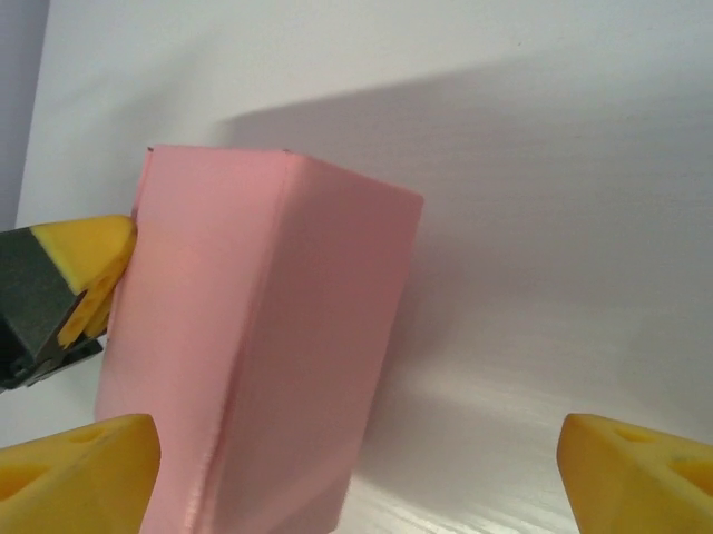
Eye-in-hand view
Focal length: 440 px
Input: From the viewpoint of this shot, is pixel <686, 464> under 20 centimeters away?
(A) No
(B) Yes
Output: (B)
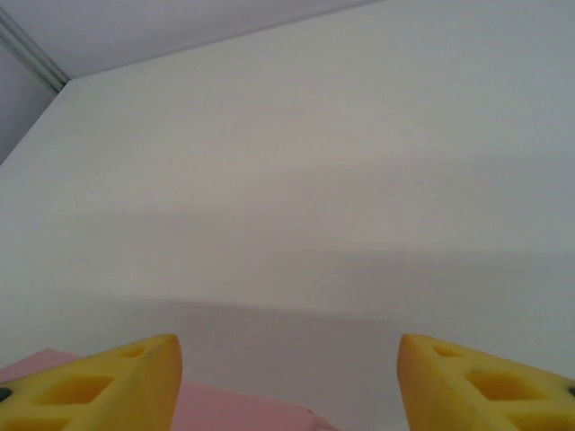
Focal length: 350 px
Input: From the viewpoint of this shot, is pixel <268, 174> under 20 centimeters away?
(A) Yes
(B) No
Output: (B)
